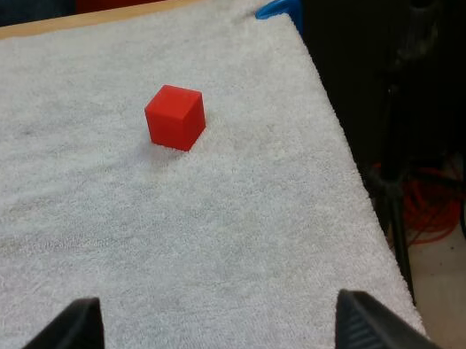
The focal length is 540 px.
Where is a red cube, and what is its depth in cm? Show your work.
Location: (174, 116)
Edge pixels: (169, 147), (181, 87)
Size in the image = √((181 - 169)² + (147 - 87)²) = 61 px
True size ≈ 5.5 cm
Distance from the camera = focal length × true size / size in the image = 540 × 5.5 / 61 = 48.7 cm
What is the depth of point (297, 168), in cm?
46.5
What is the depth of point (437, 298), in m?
1.230
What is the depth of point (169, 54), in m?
0.607
